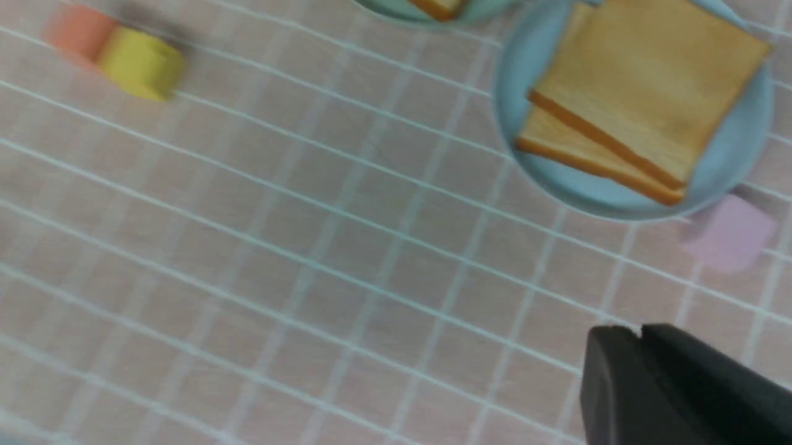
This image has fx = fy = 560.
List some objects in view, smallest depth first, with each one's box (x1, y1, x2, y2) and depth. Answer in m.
1. pink block: [682, 195, 777, 273], 0.345 m
2. bread slice: [529, 0, 770, 189], 0.360 m
3. bread slice: [515, 2, 686, 205], 0.380 m
4. yellow block: [98, 27, 185, 101], 0.384 m
5. orange block: [46, 5, 118, 67], 0.385 m
6. blue plate: [493, 0, 773, 221], 0.390 m

